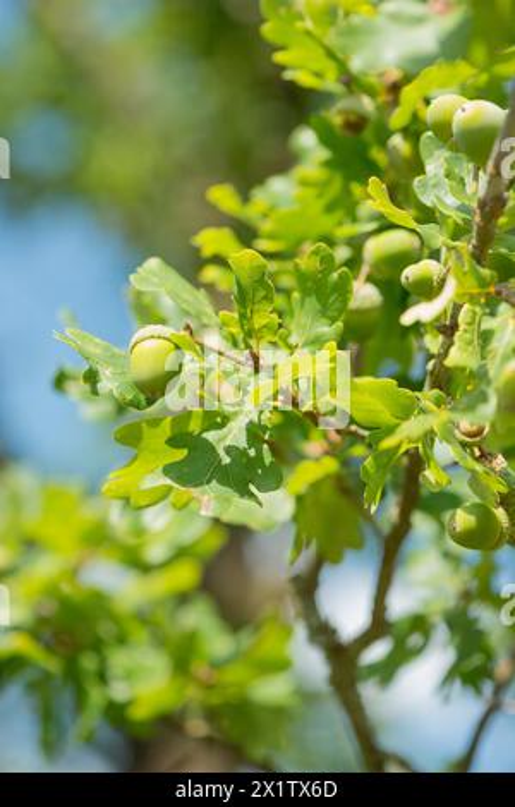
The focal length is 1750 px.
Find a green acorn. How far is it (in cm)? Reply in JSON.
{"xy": [151, 359], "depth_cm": 51.2}
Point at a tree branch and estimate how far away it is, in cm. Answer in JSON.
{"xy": [392, 555], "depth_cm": 61.1}
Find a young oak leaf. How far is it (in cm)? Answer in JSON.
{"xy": [153, 454], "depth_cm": 51.7}
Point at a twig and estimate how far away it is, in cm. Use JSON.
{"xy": [342, 673], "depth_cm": 66.1}
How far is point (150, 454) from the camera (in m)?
0.517
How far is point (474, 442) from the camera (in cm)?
48.7
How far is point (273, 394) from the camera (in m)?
0.506
